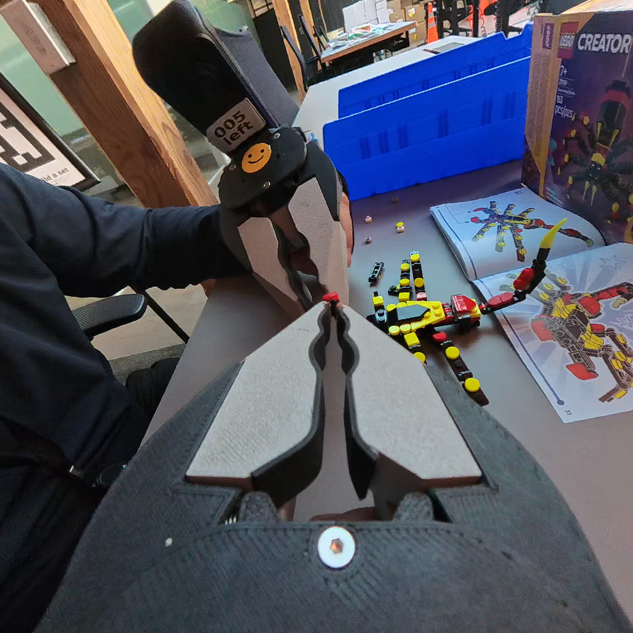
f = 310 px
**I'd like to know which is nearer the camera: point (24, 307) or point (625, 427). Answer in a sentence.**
Measured from the camera, the closer of point (24, 307) and point (625, 427) is point (625, 427).

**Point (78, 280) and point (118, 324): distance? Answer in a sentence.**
Point (78, 280) and point (118, 324) are 18 cm apart.

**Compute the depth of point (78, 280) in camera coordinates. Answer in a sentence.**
Point (78, 280) has a depth from the camera of 39 cm.

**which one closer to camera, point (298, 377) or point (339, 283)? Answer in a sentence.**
Weighing point (298, 377) against point (339, 283) for camera distance, the nearer is point (298, 377).

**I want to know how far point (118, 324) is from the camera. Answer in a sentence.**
In camera coordinates, point (118, 324) has a depth of 55 cm.

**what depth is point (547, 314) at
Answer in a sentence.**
The scene depth at point (547, 314) is 20 cm.

